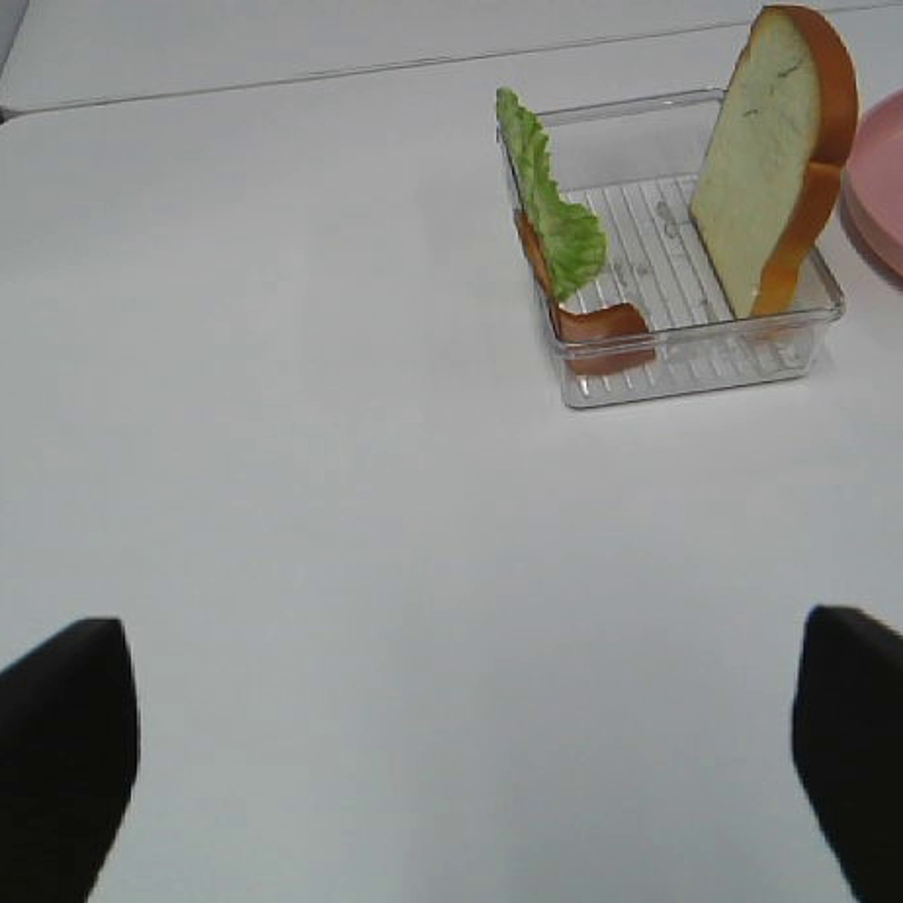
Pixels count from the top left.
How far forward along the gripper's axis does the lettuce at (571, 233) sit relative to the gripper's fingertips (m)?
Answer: 0.370 meters.
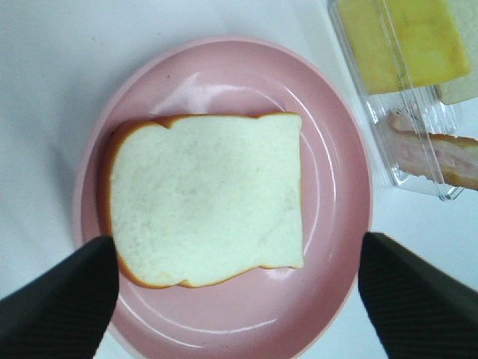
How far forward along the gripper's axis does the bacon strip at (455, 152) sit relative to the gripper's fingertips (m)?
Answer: 0.155 meters.
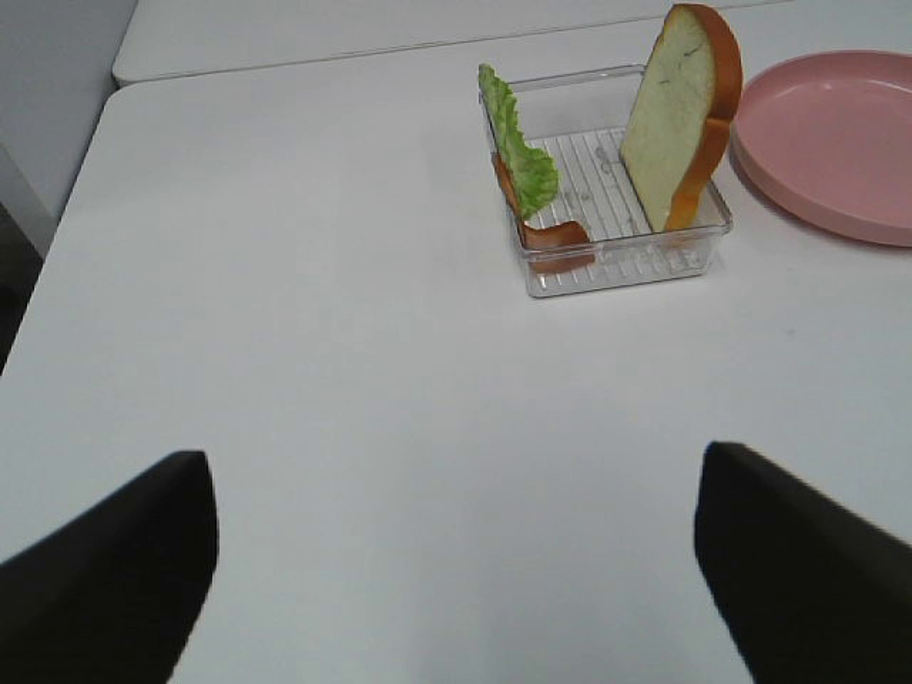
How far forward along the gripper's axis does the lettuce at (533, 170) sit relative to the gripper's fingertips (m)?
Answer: 0.366 meters.
